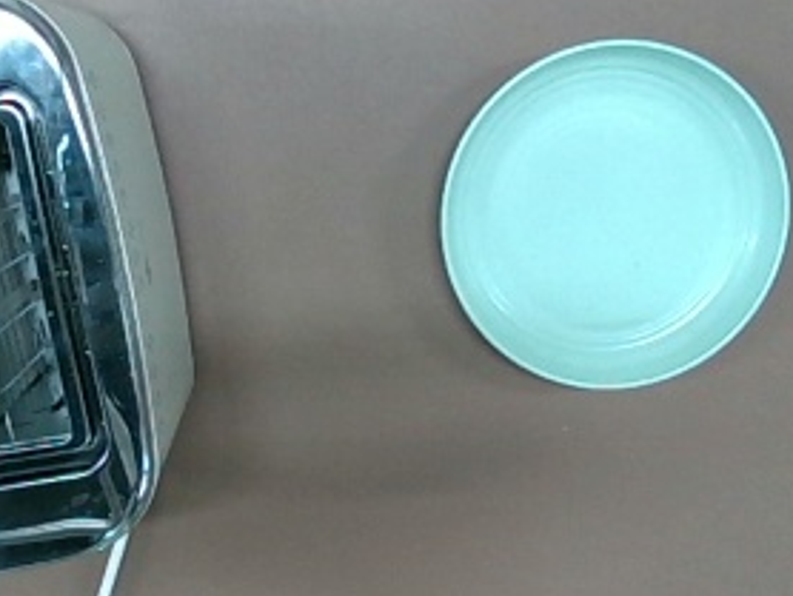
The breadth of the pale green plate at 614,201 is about 20 cm.
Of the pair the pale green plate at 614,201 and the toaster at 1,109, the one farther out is the pale green plate.
